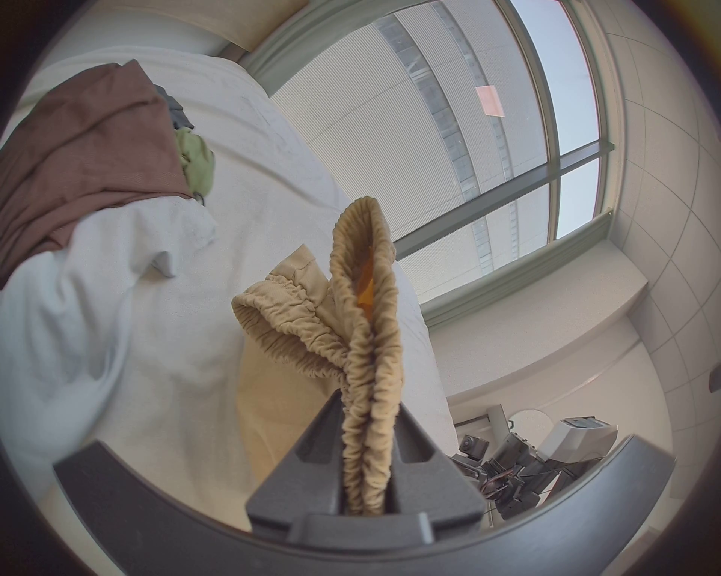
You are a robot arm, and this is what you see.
need distance the surface at (373, 169) to the surface at (527, 300)
Measure in cm.
197.5 cm

How far from the camera would you say the surface at (404, 252) is (cm)?
150.2 cm

How far off is the surface at (373, 169) from whoever took this picture (cm)?
110.7 cm

